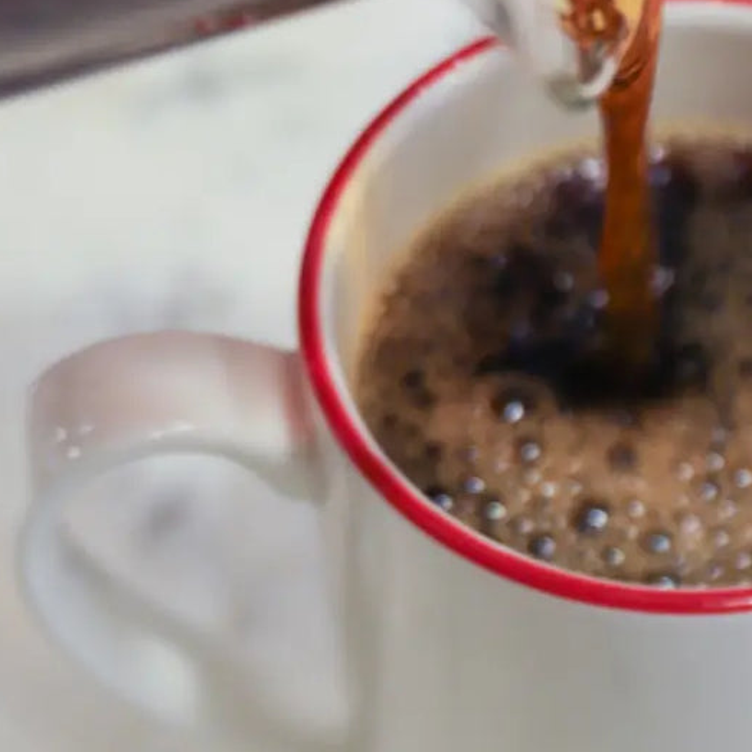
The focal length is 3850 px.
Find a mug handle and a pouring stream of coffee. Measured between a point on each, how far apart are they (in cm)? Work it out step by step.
Mug handle: pixel (147, 425), depth ≈ 40.1 cm
Pouring stream of coffee: pixel (625, 105), depth ≈ 41.1 cm
Offset across the image ≈ 6.1 cm
Depth offset = 41.1 - 40.1 = 1.0 cm
Total distance = √(offset across the image² + depth offset²) = √(6.1² + 1.0²) = 6.2 cm
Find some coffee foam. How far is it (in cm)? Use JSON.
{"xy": [739, 373], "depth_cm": 44.4}
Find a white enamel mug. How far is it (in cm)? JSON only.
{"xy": [610, 693], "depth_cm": 39.0}
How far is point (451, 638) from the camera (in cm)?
39.8
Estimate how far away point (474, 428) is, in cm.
44.1
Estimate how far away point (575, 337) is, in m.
0.45
